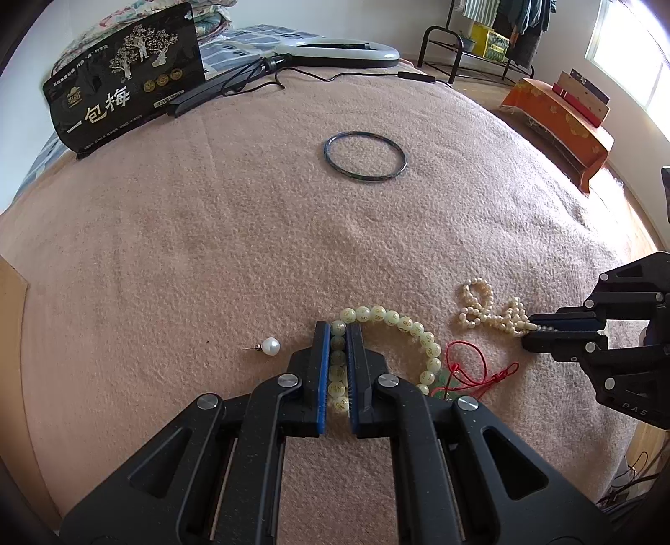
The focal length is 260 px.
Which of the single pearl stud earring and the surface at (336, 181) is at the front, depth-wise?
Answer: The single pearl stud earring
